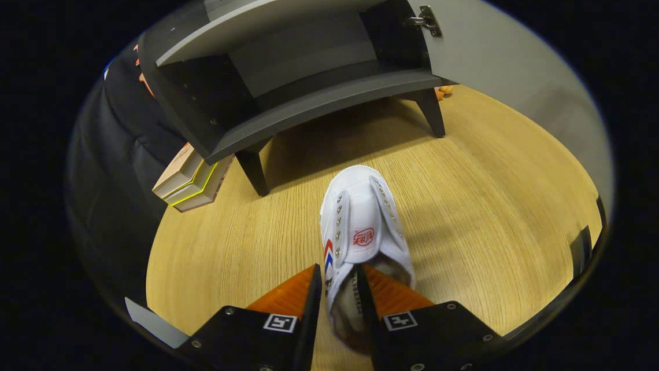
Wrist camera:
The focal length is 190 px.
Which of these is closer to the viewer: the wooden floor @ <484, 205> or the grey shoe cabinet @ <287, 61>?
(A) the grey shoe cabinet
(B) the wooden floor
B

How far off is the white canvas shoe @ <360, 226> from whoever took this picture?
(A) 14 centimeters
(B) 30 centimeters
A

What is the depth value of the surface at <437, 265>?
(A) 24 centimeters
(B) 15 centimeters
B

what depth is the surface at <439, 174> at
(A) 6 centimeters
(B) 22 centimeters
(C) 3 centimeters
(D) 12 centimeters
B

